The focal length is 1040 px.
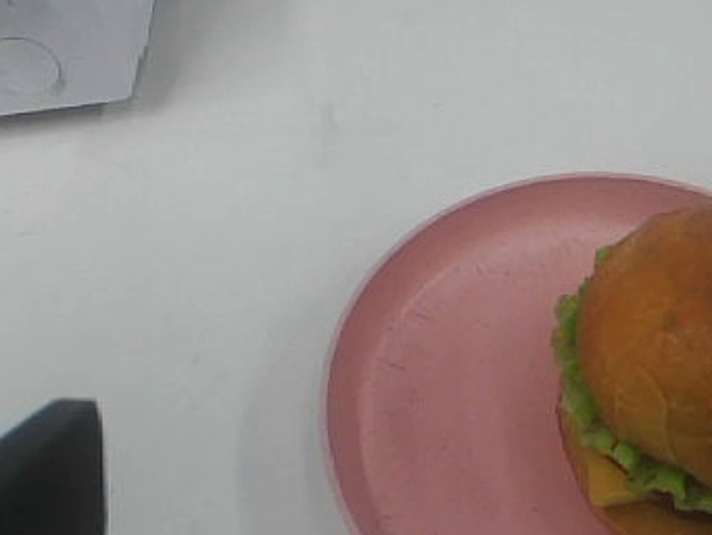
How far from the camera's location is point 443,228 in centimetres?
42.8

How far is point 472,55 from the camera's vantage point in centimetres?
53.3

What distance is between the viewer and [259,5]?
586 millimetres

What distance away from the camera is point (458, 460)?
38.3cm

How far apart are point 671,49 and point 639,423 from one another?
10.44 inches

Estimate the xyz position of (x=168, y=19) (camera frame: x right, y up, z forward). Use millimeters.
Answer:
(-105, 140, 591)

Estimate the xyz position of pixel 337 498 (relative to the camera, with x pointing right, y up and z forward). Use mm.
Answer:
(-6, -79, 367)

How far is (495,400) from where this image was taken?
395mm

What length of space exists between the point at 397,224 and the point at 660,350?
183 mm

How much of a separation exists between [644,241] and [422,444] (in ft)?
0.381

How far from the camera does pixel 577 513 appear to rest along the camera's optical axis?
1.190 ft

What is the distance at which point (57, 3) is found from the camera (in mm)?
487

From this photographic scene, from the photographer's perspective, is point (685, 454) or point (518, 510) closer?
point (685, 454)

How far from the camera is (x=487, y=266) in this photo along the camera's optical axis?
43.0cm

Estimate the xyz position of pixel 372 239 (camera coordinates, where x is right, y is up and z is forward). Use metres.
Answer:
(0.007, 0.013, 0.465)

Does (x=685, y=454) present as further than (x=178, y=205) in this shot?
No

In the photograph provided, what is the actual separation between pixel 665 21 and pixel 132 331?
0.306 meters

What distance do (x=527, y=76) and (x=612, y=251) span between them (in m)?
0.196

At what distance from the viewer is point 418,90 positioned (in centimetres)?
52.2

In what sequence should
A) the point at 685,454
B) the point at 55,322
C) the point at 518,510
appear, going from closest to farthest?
the point at 685,454 < the point at 518,510 < the point at 55,322

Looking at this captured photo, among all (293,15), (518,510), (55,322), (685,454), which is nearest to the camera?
(685,454)

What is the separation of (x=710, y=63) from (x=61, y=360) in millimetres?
332

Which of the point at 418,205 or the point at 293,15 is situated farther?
the point at 293,15
